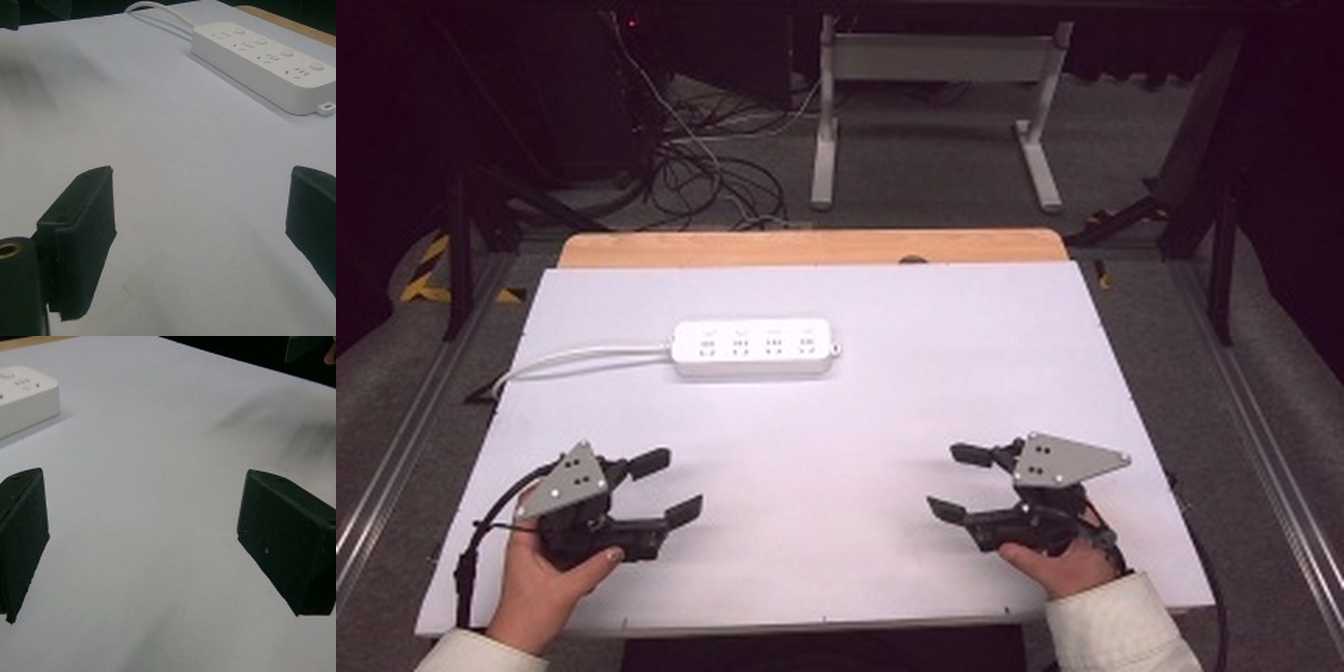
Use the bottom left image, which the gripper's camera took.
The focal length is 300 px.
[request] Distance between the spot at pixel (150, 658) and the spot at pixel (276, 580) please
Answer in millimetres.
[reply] About 81 millimetres.
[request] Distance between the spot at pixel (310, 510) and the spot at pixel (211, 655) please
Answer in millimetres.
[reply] About 102 millimetres.
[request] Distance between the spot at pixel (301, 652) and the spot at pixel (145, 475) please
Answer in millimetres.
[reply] About 164 millimetres.
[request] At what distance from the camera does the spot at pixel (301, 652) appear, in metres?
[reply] About 0.171 metres.
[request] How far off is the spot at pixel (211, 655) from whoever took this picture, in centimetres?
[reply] About 15.7 centimetres.
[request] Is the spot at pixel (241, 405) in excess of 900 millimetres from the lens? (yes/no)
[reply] No.
